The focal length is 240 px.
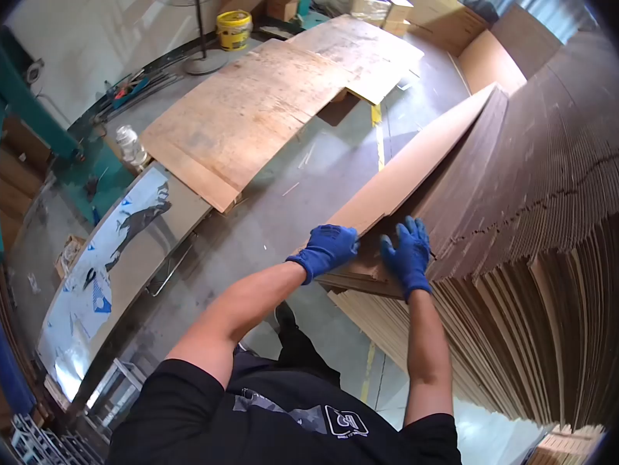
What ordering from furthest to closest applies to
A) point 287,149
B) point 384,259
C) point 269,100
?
1. point 287,149
2. point 269,100
3. point 384,259

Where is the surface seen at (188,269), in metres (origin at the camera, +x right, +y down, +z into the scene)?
(-0.664, 0.206, 1.183)

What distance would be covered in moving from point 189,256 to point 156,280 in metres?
0.245

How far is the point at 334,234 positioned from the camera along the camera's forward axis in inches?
17.58

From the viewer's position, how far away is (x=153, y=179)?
108.4 centimetres

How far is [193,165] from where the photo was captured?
111.3 cm

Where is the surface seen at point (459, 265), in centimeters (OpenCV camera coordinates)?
(30.0, 6.4, 40.5)

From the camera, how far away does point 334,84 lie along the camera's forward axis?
1409mm

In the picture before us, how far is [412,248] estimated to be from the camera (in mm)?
453

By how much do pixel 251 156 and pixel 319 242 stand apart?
88.4 cm

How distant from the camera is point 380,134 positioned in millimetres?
1652

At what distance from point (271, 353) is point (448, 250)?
88.7 cm

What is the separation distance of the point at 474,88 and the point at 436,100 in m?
1.111

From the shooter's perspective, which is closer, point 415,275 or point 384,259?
point 415,275

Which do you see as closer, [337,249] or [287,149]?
[337,249]

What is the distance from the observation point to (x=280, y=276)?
369mm

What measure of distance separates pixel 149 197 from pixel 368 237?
3.659 feet

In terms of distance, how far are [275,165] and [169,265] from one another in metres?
0.882

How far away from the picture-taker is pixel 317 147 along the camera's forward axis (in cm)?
153.0

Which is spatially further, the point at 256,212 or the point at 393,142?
the point at 393,142

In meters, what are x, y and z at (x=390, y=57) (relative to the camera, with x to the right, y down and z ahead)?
(0.731, -1.537, 1.590)

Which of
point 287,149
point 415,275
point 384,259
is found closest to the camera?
point 415,275

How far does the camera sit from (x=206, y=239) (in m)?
1.238
